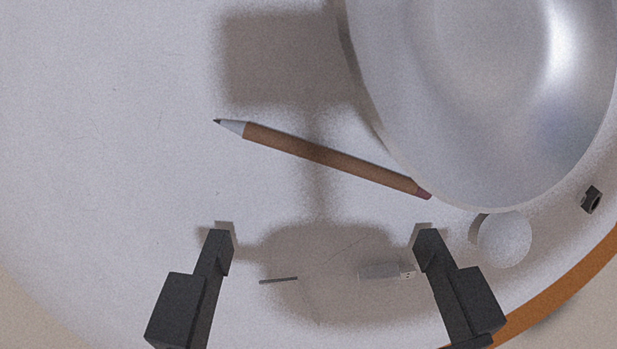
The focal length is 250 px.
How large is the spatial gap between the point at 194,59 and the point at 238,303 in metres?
0.18

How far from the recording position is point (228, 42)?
3.58 inches

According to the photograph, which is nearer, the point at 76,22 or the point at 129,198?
the point at 76,22

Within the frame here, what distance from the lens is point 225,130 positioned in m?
0.11

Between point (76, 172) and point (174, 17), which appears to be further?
point (76, 172)

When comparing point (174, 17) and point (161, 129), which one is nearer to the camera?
point (174, 17)

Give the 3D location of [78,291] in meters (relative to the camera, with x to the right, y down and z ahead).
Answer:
(-0.333, 0.169, 0.218)

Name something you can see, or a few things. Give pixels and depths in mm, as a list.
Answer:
- pen (324, 156): 109 mm
- bowl (483, 90): 95 mm
- nut (580, 198): 128 mm
- ball (504, 238): 110 mm

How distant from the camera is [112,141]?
0.11m

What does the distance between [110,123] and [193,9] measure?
0.257 ft

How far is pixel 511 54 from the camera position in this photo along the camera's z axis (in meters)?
0.08

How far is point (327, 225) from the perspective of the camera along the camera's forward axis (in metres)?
0.14

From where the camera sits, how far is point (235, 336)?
0.731 feet

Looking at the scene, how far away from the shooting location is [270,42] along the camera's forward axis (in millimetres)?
92

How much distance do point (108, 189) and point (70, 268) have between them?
20.0cm

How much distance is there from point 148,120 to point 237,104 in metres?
0.05

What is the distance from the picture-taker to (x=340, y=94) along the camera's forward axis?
0.10 meters

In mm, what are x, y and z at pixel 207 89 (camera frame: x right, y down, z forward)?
(-45, -38, 101)
